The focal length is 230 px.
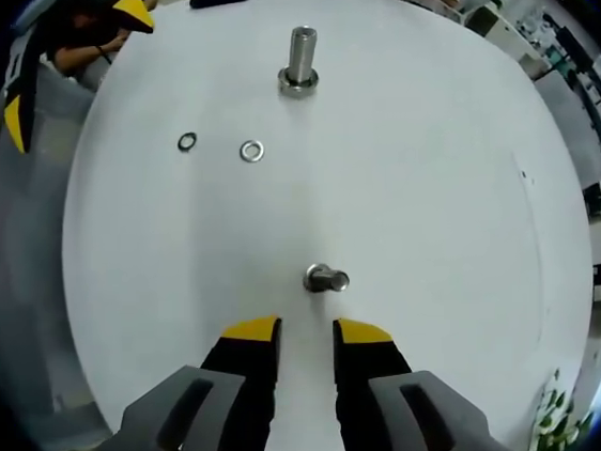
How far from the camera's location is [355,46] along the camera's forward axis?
210mm

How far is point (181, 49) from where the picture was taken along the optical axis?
0.620ft

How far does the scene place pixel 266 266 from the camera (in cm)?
14.9

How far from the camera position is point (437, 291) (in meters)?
0.157

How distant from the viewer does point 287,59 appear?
192 millimetres

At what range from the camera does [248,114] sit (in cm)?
17.3

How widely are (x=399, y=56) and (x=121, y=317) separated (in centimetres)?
41.4

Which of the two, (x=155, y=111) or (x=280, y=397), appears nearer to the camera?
(x=280, y=397)

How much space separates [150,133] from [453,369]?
0.356 m

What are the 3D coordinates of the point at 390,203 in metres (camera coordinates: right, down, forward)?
(0.071, -0.017, 0.168)

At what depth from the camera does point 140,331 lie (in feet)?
0.421

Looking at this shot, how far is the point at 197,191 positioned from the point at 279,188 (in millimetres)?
62

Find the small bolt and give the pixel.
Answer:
[326,279]

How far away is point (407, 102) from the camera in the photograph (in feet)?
0.642

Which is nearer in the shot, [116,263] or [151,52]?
[116,263]

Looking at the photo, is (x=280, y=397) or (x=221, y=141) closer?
(x=280, y=397)

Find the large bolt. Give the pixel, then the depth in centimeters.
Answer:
(298, 59), 14.2 centimeters

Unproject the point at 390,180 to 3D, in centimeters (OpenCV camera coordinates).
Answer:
(7.4, -3.7, 17.2)

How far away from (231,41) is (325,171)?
0.208 meters
